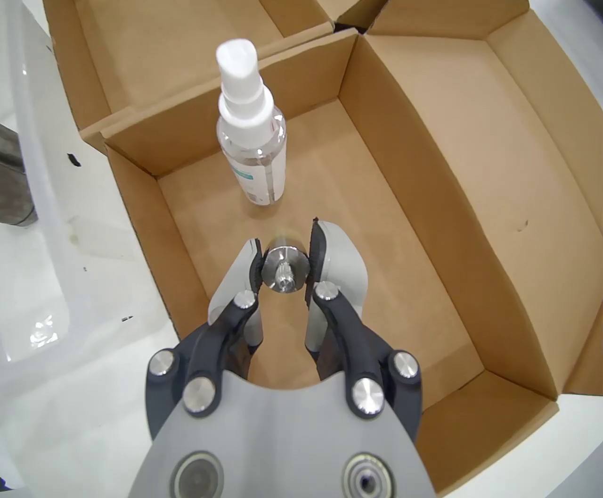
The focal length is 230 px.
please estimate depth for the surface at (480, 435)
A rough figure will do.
Roughly 146 millimeters

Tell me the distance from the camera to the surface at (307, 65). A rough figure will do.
Roughly 177 millimeters

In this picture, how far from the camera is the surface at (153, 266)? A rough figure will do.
Roughly 142 millimeters

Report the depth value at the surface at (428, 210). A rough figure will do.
Roughly 190 millimeters

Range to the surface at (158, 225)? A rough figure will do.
Roughly 174 millimeters

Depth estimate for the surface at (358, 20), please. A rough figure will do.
Roughly 168 millimeters

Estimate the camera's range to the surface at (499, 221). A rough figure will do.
Roughly 158 millimeters

